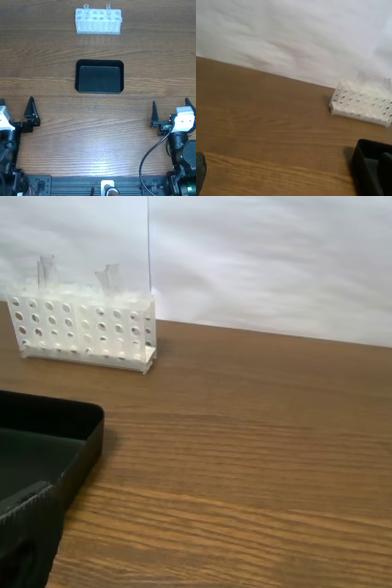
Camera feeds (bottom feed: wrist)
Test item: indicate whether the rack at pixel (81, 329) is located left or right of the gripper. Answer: left
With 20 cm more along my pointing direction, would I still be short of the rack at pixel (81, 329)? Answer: yes
